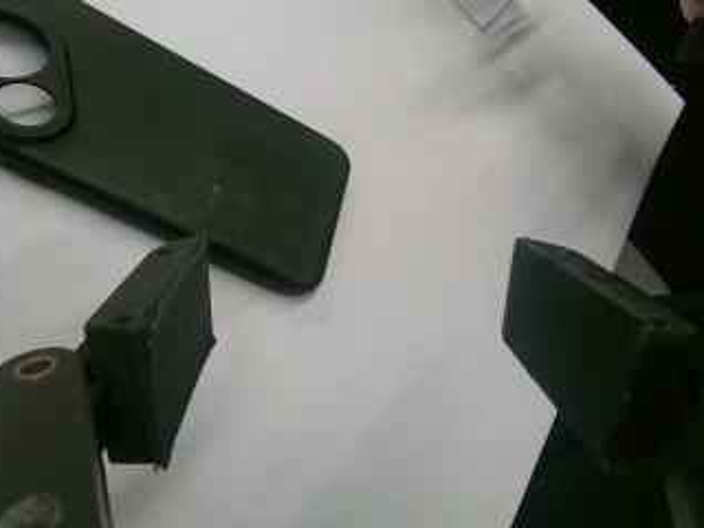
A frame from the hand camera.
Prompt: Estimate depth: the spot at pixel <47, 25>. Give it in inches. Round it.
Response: 6

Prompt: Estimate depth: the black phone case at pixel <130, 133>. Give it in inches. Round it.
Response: 6

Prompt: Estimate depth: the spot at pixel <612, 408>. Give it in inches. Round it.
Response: 3

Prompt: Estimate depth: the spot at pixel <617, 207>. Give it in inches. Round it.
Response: 14

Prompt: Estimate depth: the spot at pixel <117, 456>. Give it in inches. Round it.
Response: 3

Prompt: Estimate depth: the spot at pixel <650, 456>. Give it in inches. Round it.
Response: 3

